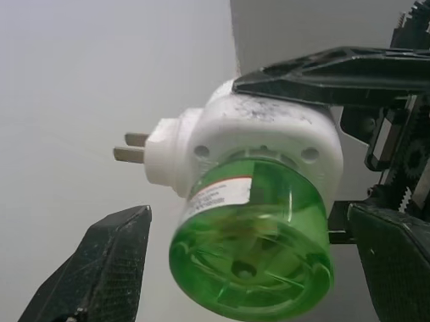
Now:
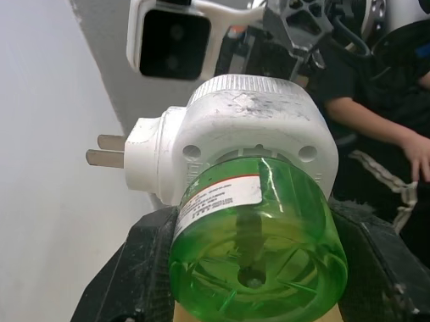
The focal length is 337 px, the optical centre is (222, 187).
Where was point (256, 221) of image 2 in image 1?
moved
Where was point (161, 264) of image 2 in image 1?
on the gripper
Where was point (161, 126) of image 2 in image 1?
moved
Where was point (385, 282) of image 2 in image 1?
on the gripper
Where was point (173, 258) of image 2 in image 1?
on the gripper
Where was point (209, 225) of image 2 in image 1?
moved
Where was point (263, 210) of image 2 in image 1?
moved
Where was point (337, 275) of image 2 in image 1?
on the gripper
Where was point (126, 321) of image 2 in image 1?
on the gripper
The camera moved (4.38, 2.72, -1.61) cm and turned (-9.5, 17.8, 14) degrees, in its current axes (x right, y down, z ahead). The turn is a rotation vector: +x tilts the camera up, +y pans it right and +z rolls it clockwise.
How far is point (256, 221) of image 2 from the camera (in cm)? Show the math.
Same point in image 1: it moved, so can't triangulate
Estimated depth ≈ 7.0 cm
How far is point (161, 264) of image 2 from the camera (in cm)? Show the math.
Same point in image 1: it moves with the camera, so can't triangulate
Estimated depth ≈ 7.1 cm
